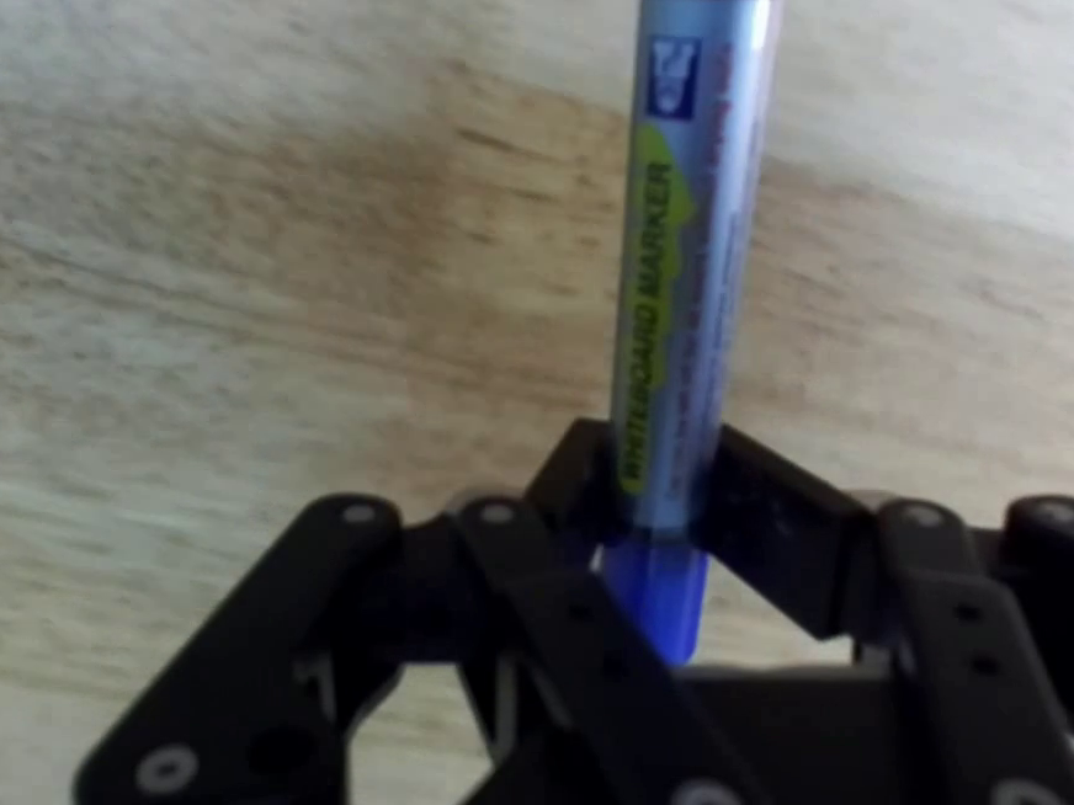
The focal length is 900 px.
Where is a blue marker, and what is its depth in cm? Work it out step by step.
Position in the image: (689, 264)
Opposite edges: (619, 286), (737, 299)
Apparent span = sqrt((737 - 619)^2 + (299 - 286)^2) = 119 px
Actual span: about 1.7 cm
Distance from the camera = focal length * actual span / apparent span = 900 * 1.7 / 119 = 12.9 cm
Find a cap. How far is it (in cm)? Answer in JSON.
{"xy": [659, 602], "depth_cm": 9.8}
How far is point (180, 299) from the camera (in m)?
0.181
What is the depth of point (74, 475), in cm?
19.3
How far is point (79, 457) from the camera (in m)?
0.192
